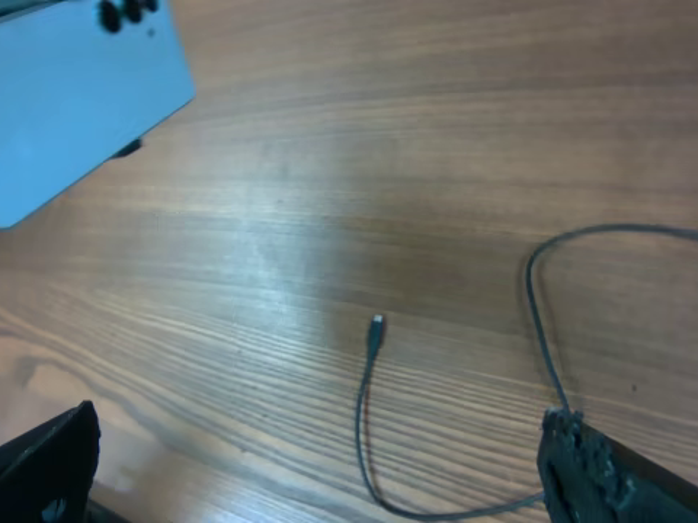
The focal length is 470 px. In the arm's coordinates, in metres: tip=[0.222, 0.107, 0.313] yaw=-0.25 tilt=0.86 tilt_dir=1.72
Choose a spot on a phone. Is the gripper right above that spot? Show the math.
Phone: at (22, 96)
Going straight down, the gripper lands at: (491, 431)
Gap right in the picture ≈ -0.136 m
Gap up in the picture ≈ 0.129 m
Picture right, in the arm's axes = (cos(yaw), sin(yaw)) = (cos(-0.25), sin(-0.25)) = (0.969, -0.247)
Picture up, in the arm's axes = (-sin(yaw), cos(yaw)) = (0.247, 0.969)
Move = gap right × picture right + gap up × picture up = -0.136 × (0.969, -0.247) + 0.129 × (0.247, 0.969) = (-0.100, 0.159) m
Goal = tip + move = (0.222, 0.107) + (-0.100, 0.159) = (0.122, 0.266) m
Distance to move = √((-0.100)² + 0.159²) = 0.188 m
Lined up (within 0.02 m)? 0.188 ≥ 0.02, so no
